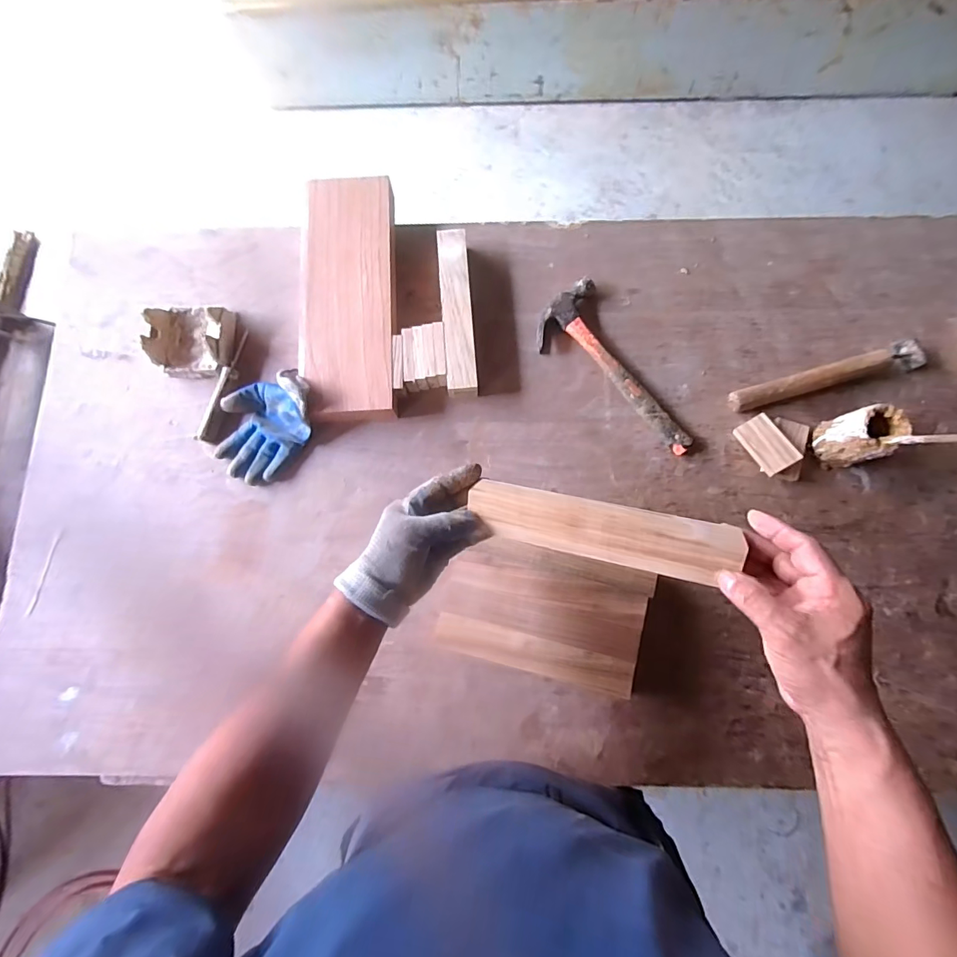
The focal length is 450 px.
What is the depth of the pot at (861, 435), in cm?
60.1
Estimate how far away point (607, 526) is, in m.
0.408
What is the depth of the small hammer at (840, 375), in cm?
64.8
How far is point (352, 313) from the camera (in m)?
0.653
